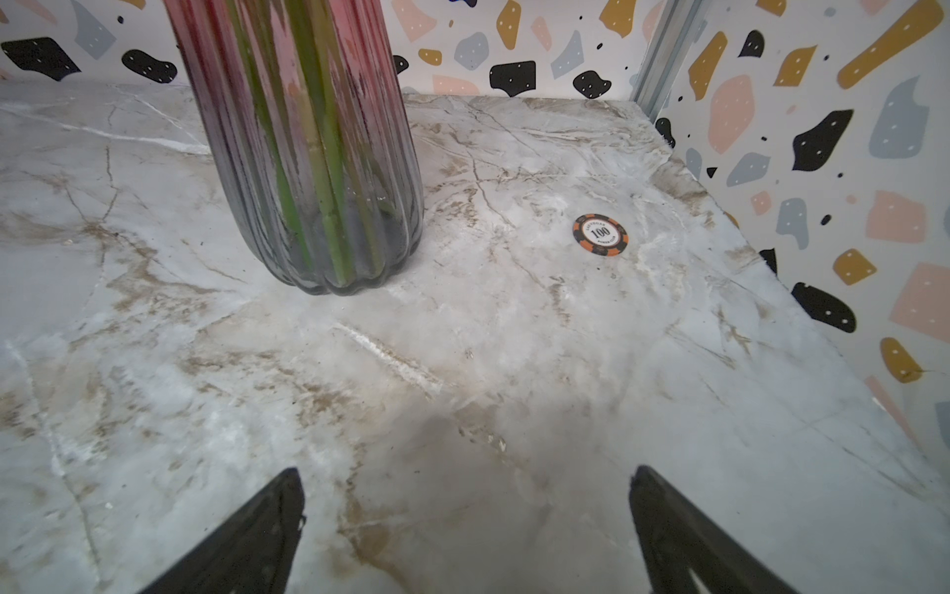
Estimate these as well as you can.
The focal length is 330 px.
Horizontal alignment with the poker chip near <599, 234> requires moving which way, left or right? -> From what I can see, right.
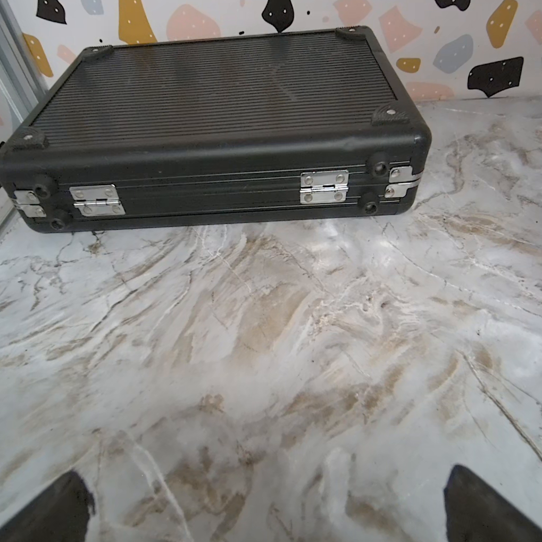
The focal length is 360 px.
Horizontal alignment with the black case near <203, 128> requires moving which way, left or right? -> From what I can see, left.
